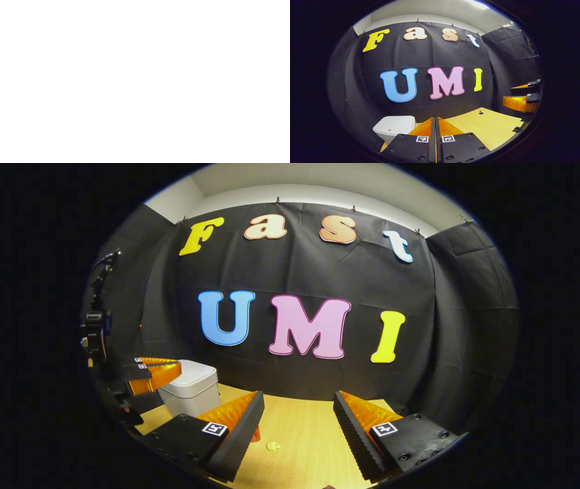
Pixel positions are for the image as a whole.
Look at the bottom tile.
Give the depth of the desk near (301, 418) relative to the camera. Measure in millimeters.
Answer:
About 557 millimeters.
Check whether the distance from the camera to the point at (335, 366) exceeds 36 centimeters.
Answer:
yes
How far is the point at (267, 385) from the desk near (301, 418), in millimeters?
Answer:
285 millimeters or so.
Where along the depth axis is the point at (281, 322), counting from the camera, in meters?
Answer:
I'd estimate 0.685 meters.
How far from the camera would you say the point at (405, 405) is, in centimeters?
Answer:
The point at (405, 405) sits about 63.2 centimeters away.
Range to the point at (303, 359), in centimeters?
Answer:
Estimated at 69.4 centimeters.
